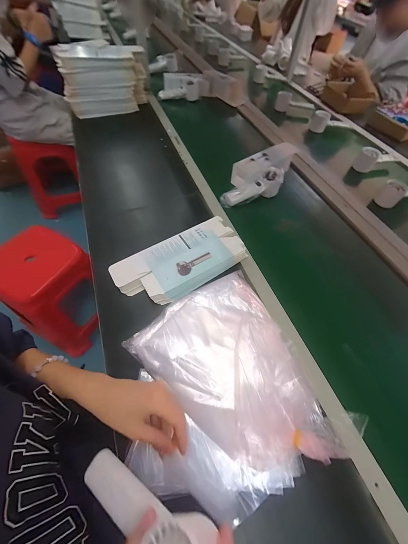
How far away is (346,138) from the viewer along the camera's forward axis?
2.943ft

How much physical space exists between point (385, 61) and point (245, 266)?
1.30 m

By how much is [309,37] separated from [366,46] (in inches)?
14.51

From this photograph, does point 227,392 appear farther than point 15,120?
No

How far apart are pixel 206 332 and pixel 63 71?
2.843 feet

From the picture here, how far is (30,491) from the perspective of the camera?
22.5 centimetres

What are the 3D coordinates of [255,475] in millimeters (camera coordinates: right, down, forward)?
(70, 277, 305)

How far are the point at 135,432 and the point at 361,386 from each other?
837mm

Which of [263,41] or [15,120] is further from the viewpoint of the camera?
[263,41]

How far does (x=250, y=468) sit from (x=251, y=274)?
1.075 feet

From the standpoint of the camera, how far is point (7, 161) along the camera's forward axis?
1259mm

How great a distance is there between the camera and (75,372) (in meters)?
0.32

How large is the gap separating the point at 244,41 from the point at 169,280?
1757 millimetres

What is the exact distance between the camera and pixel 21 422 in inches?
9.22

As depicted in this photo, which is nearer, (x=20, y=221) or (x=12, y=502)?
(x=12, y=502)

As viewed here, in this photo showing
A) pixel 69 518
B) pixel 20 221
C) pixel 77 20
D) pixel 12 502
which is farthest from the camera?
pixel 20 221

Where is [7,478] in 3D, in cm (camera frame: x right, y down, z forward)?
(-18.0, 18.9, 20.5)

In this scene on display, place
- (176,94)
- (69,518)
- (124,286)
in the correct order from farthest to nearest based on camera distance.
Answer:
(176,94)
(124,286)
(69,518)

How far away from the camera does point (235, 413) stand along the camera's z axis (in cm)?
31.3

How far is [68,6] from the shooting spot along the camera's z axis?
3.193 feet

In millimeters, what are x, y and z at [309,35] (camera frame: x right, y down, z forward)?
(597, -1337, 1264)

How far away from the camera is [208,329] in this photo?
37.8 cm

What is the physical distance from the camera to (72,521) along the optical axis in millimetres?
268
